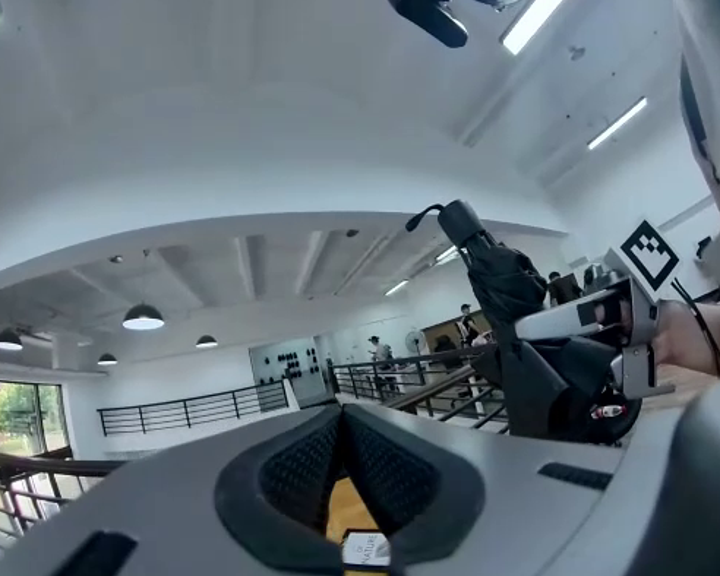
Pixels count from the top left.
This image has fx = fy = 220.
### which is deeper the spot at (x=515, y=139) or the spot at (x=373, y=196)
the spot at (x=515, y=139)

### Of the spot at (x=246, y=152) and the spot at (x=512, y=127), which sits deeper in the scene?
the spot at (x=512, y=127)

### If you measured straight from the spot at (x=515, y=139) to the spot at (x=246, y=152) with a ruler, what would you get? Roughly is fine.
3.9 meters

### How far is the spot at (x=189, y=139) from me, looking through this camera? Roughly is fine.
1.1 meters

